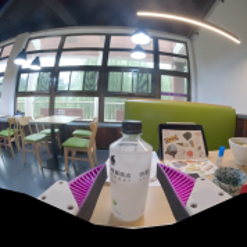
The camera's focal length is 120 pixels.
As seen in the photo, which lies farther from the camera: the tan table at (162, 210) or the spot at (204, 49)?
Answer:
The spot at (204, 49)
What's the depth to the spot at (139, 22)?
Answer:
About 2.30m
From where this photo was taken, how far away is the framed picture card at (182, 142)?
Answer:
About 0.51m
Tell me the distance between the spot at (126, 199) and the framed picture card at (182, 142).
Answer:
About 0.44m
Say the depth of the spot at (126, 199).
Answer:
About 0.16m
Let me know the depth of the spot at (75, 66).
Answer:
About 2.69m
